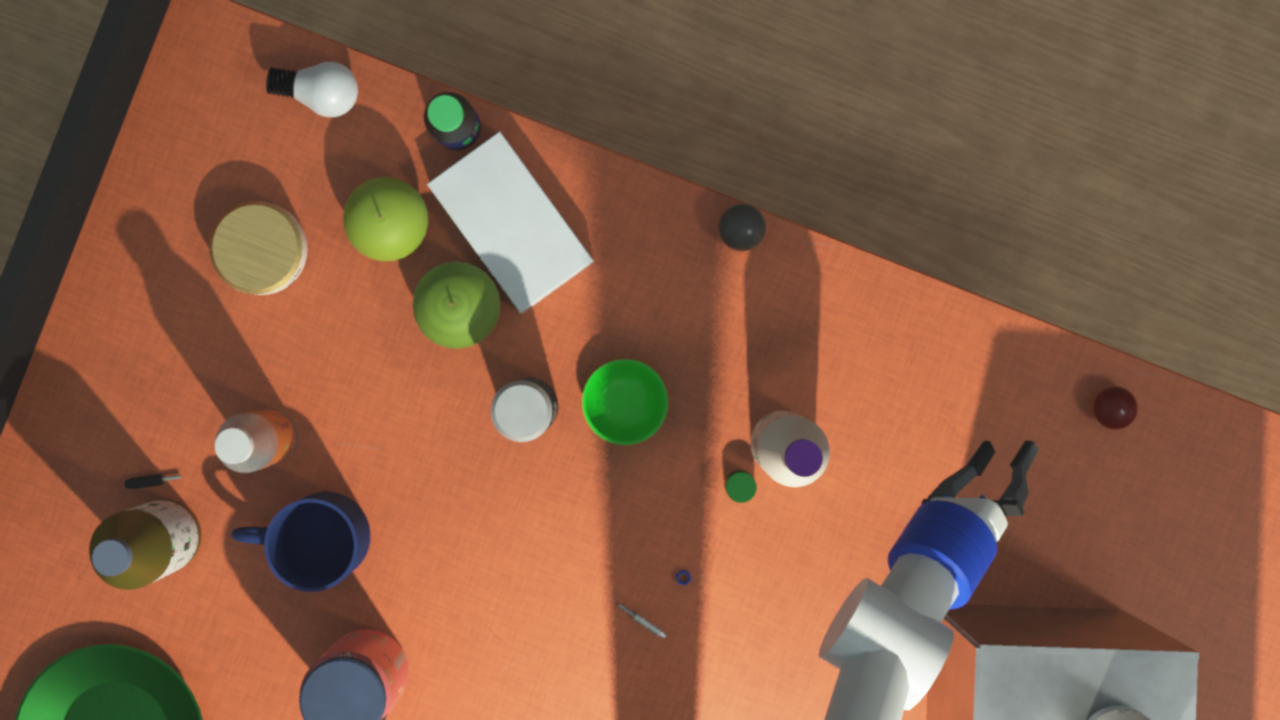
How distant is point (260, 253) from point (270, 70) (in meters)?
0.167

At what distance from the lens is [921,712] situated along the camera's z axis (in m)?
1.769

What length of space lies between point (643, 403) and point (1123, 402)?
0.437 meters

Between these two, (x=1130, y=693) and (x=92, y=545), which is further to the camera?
(x=92, y=545)

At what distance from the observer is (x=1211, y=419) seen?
69.55 inches

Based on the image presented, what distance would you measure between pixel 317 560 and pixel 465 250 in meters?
0.319

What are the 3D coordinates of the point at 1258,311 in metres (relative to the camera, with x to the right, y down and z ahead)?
(0.860, -0.067, 2.645)

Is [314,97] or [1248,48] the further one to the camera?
[1248,48]

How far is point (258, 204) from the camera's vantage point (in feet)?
5.675

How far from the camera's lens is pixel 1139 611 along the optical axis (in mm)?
1768

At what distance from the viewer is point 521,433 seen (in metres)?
1.632

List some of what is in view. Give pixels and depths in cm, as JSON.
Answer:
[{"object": "box", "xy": [510, 222], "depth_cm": 172.9}, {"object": "bottle", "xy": [452, 121], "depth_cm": 165.7}]

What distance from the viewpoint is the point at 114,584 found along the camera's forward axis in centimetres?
163.3

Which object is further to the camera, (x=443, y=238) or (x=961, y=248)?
(x=961, y=248)

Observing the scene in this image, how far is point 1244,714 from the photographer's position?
5.805ft

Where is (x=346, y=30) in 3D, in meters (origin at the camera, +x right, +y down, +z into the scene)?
(-0.407, -0.457, 2.640)

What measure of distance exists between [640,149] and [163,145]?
0.988 metres

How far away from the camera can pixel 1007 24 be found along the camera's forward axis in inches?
103.95
